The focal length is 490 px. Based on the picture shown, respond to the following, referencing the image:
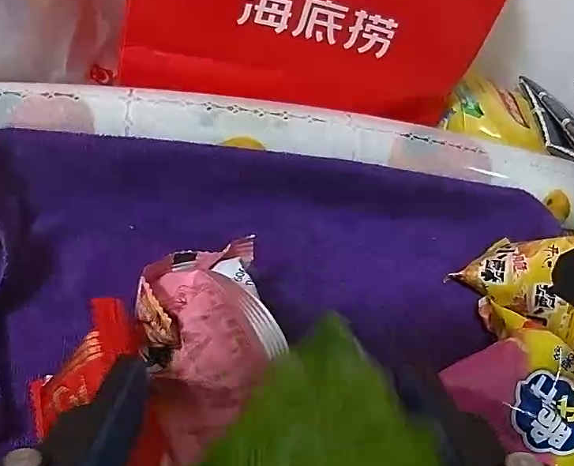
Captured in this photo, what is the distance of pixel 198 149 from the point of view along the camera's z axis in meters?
0.238

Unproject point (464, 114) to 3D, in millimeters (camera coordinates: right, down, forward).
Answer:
(138, -92, 354)

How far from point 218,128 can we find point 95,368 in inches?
5.88

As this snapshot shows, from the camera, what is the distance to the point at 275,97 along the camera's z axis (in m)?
0.303

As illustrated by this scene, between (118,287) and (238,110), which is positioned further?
(238,110)

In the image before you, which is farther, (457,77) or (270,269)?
(457,77)

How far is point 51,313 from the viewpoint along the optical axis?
0.182m

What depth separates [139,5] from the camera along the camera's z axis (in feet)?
0.817

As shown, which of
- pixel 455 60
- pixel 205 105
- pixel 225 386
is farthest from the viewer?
pixel 455 60

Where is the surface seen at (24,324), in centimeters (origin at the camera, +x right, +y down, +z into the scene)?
(-10.6, 3.7, 17.5)

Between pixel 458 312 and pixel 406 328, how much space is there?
38 millimetres

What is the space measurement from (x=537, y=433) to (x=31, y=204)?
24.3 centimetres

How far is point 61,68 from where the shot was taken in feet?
0.881

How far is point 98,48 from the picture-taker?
31.2 centimetres

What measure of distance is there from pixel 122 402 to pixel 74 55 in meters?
0.259

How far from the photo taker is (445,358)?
227mm

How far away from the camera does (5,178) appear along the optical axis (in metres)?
0.199

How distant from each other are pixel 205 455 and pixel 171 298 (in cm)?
4.8

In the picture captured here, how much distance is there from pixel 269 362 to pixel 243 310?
1.8 cm

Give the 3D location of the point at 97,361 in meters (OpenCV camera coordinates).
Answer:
(-0.054, 0.037, 0.129)

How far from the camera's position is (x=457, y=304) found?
256 mm

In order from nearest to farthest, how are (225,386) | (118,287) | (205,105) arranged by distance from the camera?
(225,386), (118,287), (205,105)
